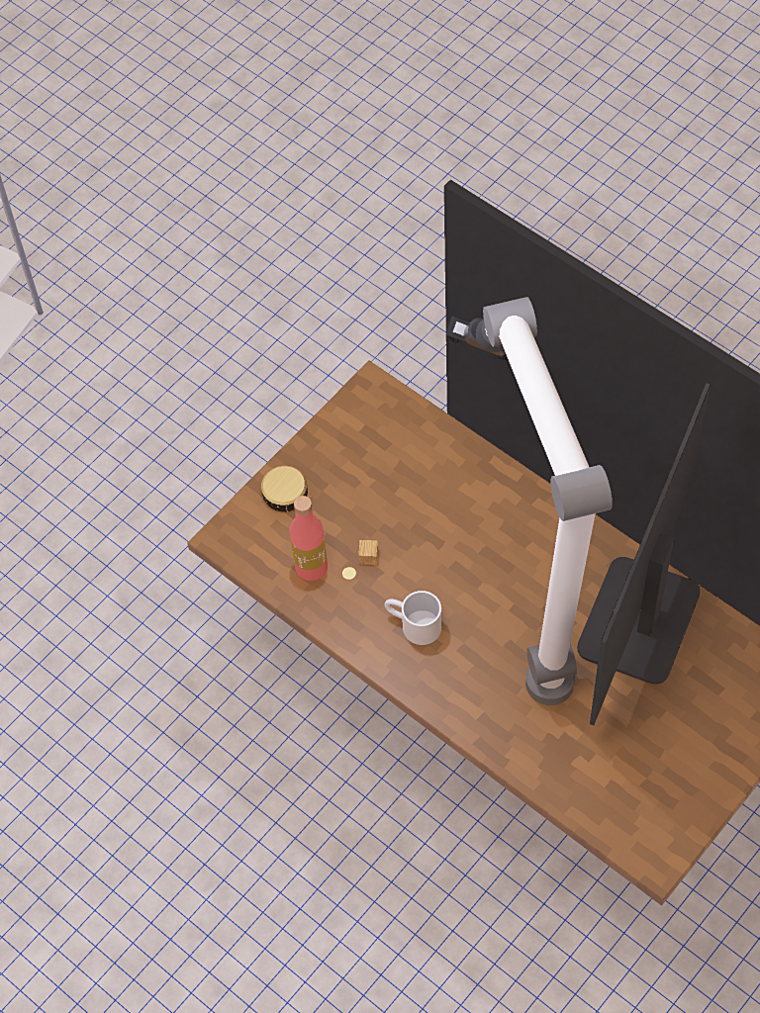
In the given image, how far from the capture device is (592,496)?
2818 millimetres

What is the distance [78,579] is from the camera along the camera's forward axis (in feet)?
14.787

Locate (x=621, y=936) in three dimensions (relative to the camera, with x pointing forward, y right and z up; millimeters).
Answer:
(4052, 489, -869)

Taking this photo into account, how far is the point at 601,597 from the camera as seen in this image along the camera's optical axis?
3609 millimetres

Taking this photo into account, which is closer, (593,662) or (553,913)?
(593,662)

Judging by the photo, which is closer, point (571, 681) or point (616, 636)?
point (616, 636)

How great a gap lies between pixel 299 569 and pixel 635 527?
89.1 centimetres

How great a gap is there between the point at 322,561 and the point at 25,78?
7.240 feet

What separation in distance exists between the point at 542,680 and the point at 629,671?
190 millimetres

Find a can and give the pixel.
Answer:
(283,488)

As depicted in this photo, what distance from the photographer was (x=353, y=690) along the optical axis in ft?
14.258

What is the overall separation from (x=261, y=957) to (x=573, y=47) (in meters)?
2.534

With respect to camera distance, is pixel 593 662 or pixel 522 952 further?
pixel 522 952

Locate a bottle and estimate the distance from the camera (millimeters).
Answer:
(308, 541), 3536 millimeters

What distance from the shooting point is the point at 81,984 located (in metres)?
4.043

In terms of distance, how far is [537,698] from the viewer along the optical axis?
138.02 inches

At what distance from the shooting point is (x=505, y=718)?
3.508 metres

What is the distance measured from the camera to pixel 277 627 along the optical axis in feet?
14.528

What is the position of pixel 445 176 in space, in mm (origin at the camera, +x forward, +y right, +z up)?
(5044, 166, 831)
